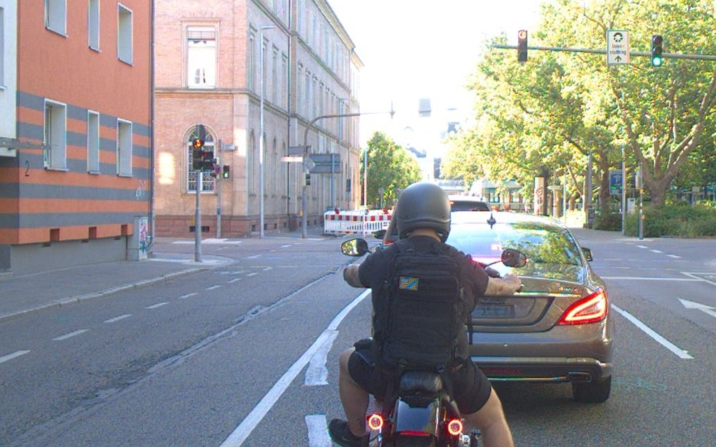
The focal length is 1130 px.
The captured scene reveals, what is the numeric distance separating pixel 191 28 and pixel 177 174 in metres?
5.93

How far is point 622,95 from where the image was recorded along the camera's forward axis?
58.0 metres

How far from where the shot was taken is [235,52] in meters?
48.8

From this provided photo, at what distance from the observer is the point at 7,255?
2273cm

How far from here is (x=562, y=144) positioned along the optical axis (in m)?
71.9

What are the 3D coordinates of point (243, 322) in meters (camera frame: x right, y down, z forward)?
(-1.52, 1.27, 15.53)

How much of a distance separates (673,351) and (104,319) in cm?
795

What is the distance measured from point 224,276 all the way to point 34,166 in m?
4.74

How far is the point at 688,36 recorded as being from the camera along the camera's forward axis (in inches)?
1869

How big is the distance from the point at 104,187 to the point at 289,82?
111ft

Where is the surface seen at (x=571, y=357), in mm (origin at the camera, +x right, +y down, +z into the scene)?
(1482, 893, 7821)

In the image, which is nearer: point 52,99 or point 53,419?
point 53,419

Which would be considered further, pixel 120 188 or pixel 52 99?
pixel 120 188

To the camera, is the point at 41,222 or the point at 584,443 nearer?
the point at 584,443

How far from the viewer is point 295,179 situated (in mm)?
61226

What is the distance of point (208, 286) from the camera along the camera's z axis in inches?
882

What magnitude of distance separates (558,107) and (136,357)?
60335 mm

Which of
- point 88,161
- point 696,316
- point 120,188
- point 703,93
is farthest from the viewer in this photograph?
point 703,93

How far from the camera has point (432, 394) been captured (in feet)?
15.1

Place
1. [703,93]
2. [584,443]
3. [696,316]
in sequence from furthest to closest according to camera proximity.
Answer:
[703,93] > [696,316] > [584,443]

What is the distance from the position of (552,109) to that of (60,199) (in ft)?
160

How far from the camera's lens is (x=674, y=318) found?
49.8 ft

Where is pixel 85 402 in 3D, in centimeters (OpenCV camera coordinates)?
(-219, 137, 948)
